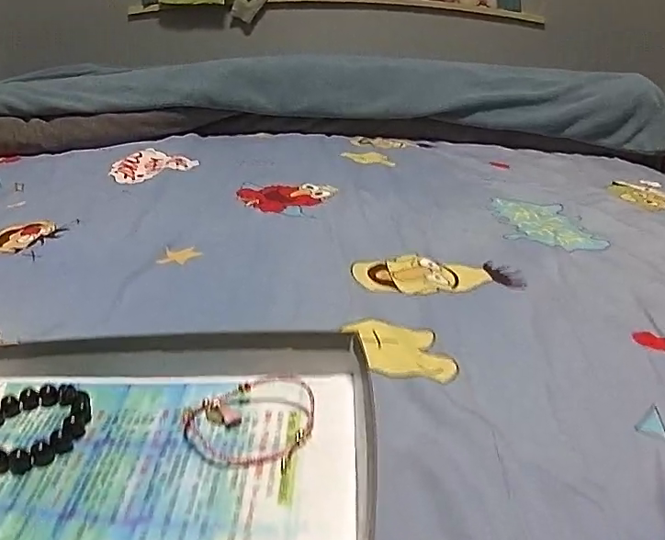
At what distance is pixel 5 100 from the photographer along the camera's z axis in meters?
1.082

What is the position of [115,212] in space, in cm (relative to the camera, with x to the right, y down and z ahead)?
(-28.3, -8.5, 71.3)

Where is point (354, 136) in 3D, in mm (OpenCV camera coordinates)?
(47, -268, 1108)

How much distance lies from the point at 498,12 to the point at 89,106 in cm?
167.2

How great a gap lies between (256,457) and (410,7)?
2.142m

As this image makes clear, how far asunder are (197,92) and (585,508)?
1034mm

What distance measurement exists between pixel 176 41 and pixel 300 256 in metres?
1.889

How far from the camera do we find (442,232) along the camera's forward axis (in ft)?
2.072

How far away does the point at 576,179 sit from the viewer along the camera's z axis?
0.869m

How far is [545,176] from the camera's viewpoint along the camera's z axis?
87.6cm

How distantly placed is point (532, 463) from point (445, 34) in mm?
2122

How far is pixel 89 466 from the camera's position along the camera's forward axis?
0.965 feet

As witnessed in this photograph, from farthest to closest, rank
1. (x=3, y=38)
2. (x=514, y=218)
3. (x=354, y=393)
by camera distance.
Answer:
1. (x=3, y=38)
2. (x=514, y=218)
3. (x=354, y=393)

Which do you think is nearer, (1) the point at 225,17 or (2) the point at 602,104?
(2) the point at 602,104

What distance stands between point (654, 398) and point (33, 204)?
815 millimetres

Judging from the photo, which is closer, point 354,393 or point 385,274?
point 354,393

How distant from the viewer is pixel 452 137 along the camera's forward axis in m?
1.086

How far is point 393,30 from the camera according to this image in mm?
2110

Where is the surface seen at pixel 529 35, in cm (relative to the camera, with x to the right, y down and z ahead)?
(81.2, -98.6, 207.7)

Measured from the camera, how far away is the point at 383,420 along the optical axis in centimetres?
33.6

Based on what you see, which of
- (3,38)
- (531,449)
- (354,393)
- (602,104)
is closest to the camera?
(531,449)

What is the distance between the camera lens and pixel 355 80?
1107 mm

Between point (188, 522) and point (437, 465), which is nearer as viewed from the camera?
point (188, 522)
